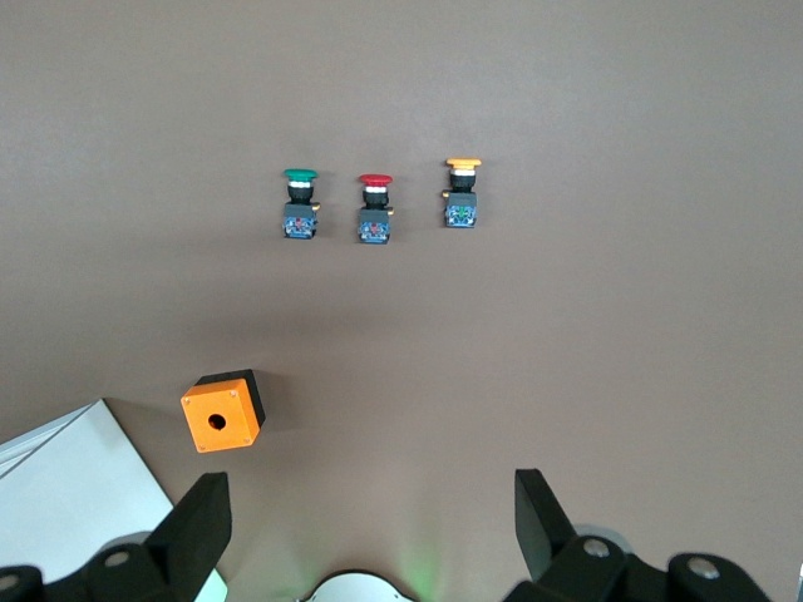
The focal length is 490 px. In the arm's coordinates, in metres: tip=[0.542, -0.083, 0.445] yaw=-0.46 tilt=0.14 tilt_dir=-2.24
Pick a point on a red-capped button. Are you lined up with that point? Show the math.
Red-capped button: pixel (369, 178)
Going straight down, the gripper lands at: (402, 258)
Error right in the picture ≈ -0.036 m
Error up in the picture ≈ 0.096 m
Picture right, in the arm's axes = (cos(yaw), sin(yaw)) = (cos(-0.46), sin(-0.46)) = (0.896, -0.444)
Picture up, in the arm's axes = (-sin(yaw), cos(yaw)) = (0.444, 0.896)
Move = error right · picture right + error up · picture up = -0.036 · (0.896, -0.444) + 0.096 · (0.444, 0.896) = (0.010, 0.102) m
Target = tip + move = (0.542, -0.083) + (0.010, 0.102) = (0.552, 0.019) m
Length of the move = √(0.010² + 0.102²) = 0.102 m
Lined up (within 0.02 m)? 0.102 ≥ 0.02, so no
